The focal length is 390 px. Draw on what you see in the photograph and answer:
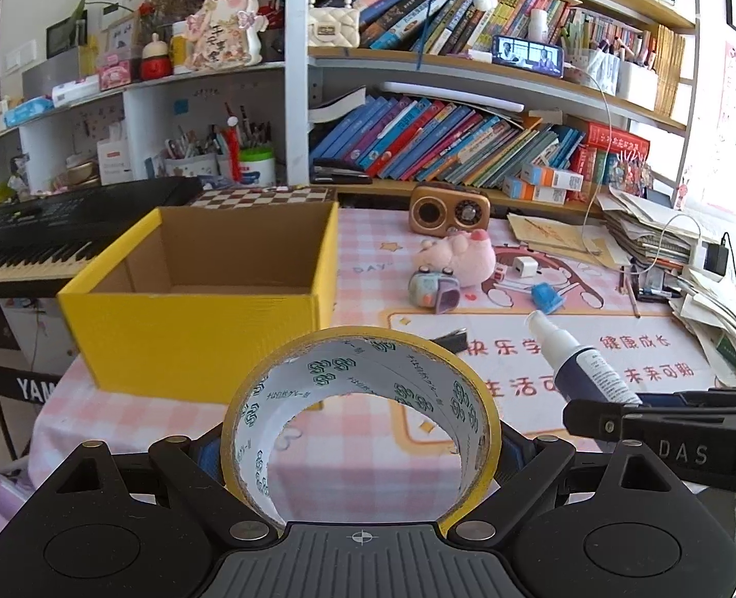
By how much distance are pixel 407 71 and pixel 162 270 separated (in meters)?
0.690

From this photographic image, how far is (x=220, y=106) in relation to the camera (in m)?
0.914

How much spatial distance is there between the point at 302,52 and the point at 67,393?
67.1cm

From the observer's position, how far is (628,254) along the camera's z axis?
2.288 ft

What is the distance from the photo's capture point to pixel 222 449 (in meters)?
0.104

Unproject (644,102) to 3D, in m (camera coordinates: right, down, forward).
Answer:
(0.637, -0.470, 0.635)

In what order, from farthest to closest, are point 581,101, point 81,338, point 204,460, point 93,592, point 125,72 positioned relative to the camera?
point 581,101 → point 125,72 → point 81,338 → point 204,460 → point 93,592

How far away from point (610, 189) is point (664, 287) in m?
0.324

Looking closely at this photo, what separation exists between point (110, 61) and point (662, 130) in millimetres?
1444

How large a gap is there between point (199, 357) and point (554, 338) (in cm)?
26.4

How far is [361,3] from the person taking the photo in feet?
1.999

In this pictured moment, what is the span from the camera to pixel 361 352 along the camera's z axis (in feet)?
0.447

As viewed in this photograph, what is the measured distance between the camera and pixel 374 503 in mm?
304

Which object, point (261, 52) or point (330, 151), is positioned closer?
point (261, 52)

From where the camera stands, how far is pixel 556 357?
0.202 m

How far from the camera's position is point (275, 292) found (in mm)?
490

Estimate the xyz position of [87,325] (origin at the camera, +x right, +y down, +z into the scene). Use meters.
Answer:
(-0.250, 0.020, 0.278)

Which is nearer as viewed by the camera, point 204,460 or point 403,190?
point 204,460

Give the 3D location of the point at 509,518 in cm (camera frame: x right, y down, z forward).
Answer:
(2.7, 4.0, 6.0)

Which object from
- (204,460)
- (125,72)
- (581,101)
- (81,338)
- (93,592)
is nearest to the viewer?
(93,592)

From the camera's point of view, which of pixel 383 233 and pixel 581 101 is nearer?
pixel 383 233

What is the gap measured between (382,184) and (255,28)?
43.4cm

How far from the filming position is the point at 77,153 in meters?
0.908
